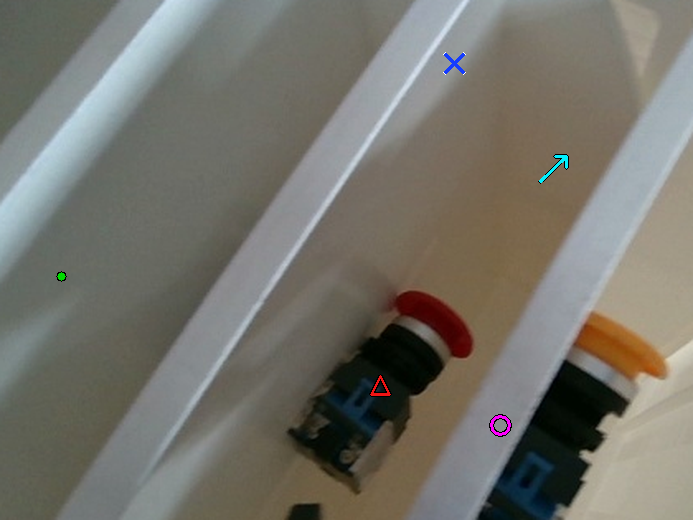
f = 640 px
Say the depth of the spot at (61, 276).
0.18 metres
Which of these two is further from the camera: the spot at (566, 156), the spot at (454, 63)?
the spot at (566, 156)
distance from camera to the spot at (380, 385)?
0.25 metres
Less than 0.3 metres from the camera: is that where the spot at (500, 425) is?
yes
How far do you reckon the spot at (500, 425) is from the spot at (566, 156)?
0.16 metres
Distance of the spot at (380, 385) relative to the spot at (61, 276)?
0.12 metres
